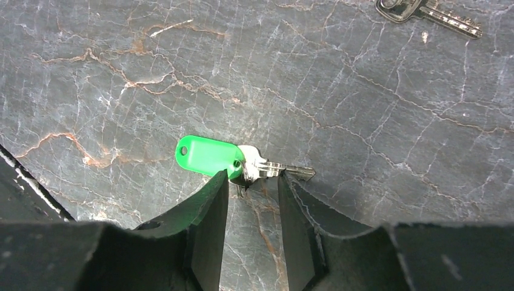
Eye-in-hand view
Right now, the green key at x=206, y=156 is 3.4 centimeters from the gripper tips.
